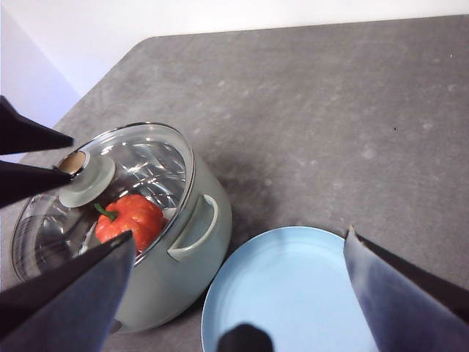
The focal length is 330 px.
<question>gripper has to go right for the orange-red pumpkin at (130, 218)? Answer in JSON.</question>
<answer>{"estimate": false}</answer>
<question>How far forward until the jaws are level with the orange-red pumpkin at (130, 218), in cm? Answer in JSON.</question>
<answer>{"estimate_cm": 24}</answer>
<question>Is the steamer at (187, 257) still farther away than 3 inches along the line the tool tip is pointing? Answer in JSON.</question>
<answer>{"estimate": true}</answer>
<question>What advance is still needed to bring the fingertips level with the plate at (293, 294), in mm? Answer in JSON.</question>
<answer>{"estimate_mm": 188}</answer>
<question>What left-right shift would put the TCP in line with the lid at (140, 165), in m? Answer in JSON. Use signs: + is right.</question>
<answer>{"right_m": -0.15}</answer>
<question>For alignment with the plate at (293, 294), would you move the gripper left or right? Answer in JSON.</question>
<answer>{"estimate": "right"}</answer>
